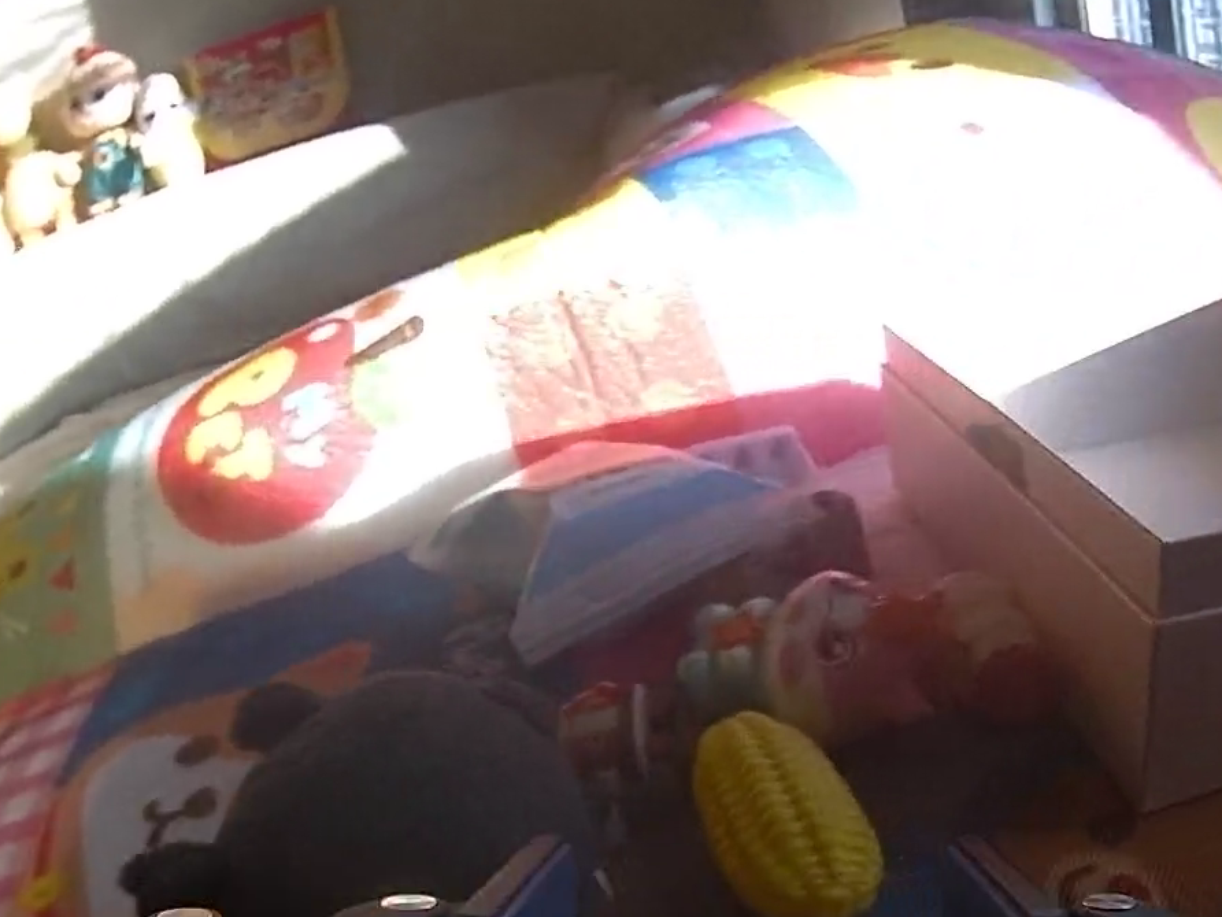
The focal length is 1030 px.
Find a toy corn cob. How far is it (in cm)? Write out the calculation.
Location: (781, 834)
Edges: (715, 864), (845, 783)
Span in the image = sqrt((845 - 715)^2 + (864 - 783)^2) = 153 px
Physical span ≈ 3.2 cm
Distance from the camera = focal length * physical span / span in the image = 1030 * 3.2 / 153 = 21.5 cm
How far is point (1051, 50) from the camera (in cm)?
58.6
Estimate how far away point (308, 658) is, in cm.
34.9
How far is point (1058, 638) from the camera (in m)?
0.244
